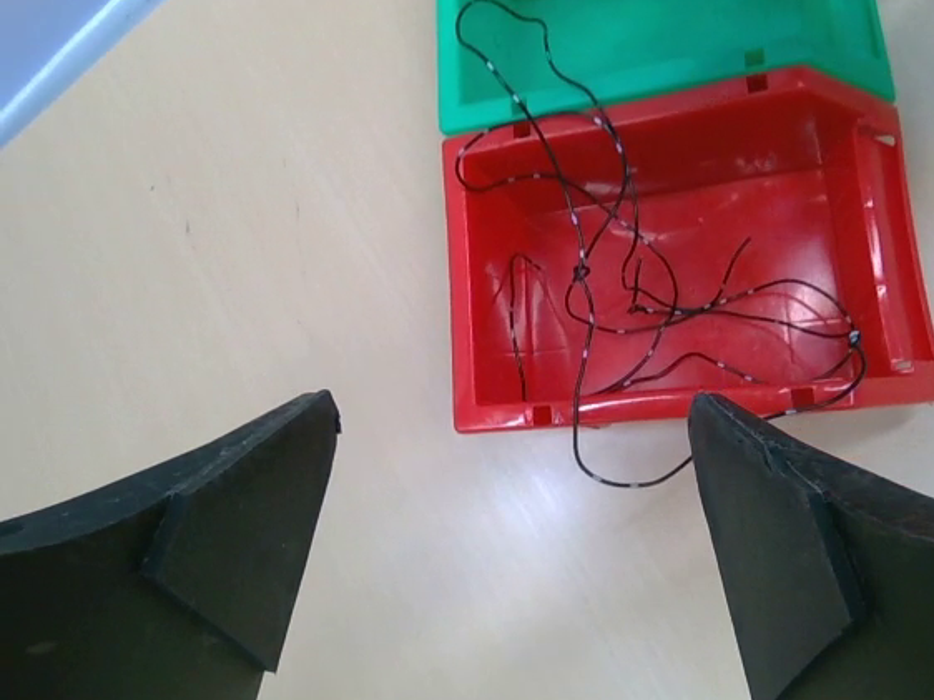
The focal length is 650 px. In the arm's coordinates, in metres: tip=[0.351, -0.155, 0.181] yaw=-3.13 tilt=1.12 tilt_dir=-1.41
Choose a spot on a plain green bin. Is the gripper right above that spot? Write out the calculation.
Plain green bin: at (634, 45)
Where the gripper would land: (595, 428)
Error right in the picture: about 0.012 m
Error up in the picture: about 0.194 m
Picture right, in the arm's axes = (cos(yaw), sin(yaw)) = (cos(-3.13), sin(-3.13)) = (-1.000, -0.012)
Picture up, in the arm's axes = (-sin(yaw), cos(yaw)) = (0.012, -1.000)
Move = error right * picture right + error up * picture up = 0.012 * (-1.000, -0.012) + 0.194 * (0.012, -1.000) = (-0.010, -0.194) m
Target = tip + move = (0.351, -0.155) + (-0.010, -0.194) = (0.341, -0.349) m
Length of the move = sqrt((-0.010)^2 + (-0.194)^2) = 0.194 m
Lined up (within 0.02 m)? 0.194 >= 0.02, so no
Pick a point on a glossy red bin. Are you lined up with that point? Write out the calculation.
Glossy red bin: at (785, 158)
Where the gripper would land: (595, 428)
Error right in the picture: about 0.076 m
Error up in the picture: about 0.116 m
Picture right, in the arm's axes = (cos(yaw), sin(yaw)) = (cos(-3.13), sin(-3.13)) = (-1.000, -0.012)
Picture up, in the arm's axes = (-sin(yaw), cos(yaw)) = (0.012, -1.000)
Move = error right * picture right + error up * picture up = 0.076 * (-1.000, -0.012) + 0.116 * (0.012, -1.000) = (-0.075, -0.117) m
Target = tip + move = (0.351, -0.155) + (-0.075, -0.117) = (0.276, -0.272) m
Length of the move = sqrt((-0.075)^2 + (-0.117)^2) = 0.139 m
Lined up (within 0.02 m)? 0.139 >= 0.02, so no
